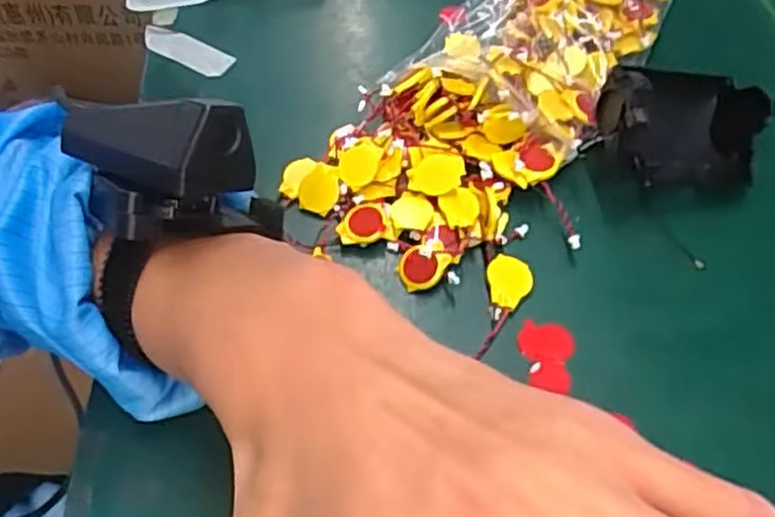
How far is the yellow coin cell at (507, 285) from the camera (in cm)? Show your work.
Edge pixels: (509, 255), (509, 311)
Real size ≈ 2.4 cm
Size in pixels = 311 − 255 = 56 px
Focal length ≈ 720 px
Distance = focal length × real size ÷ size in pixels = 720 × 2.4 ÷ 56 = 30.9 cm
